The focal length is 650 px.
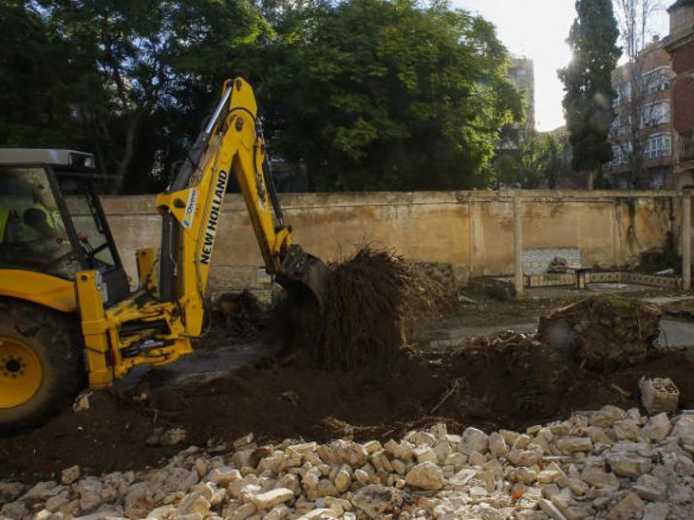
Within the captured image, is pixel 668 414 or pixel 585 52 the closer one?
pixel 668 414

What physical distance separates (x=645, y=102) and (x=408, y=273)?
34181 mm

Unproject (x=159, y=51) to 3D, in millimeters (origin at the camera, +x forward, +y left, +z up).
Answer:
(20825, 5623, 6365)

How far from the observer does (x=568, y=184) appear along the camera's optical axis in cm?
3559

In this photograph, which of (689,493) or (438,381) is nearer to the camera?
(689,493)

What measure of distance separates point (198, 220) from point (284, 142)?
1415cm

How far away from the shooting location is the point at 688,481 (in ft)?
13.1

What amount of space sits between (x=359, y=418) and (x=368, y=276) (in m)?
1.63

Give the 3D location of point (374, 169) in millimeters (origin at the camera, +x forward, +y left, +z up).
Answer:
(19124, -842, 2647)

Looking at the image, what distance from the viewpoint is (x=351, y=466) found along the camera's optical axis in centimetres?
451

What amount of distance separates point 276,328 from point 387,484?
3.54 meters

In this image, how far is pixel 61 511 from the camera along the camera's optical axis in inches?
176

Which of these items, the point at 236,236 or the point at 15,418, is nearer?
the point at 15,418

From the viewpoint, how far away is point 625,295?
1312cm

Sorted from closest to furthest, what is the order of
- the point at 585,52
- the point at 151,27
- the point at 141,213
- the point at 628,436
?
the point at 628,436 → the point at 141,213 → the point at 151,27 → the point at 585,52

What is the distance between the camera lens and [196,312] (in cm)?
616

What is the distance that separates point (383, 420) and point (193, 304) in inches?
79.6

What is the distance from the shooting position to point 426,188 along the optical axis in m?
20.5

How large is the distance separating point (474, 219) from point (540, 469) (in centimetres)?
1090

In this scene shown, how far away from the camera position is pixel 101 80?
19.1 m

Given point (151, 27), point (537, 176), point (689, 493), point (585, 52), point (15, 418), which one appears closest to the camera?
point (689, 493)

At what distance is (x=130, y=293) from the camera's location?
6923mm

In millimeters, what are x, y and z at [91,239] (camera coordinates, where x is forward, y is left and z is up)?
(6857, 2502, 202)
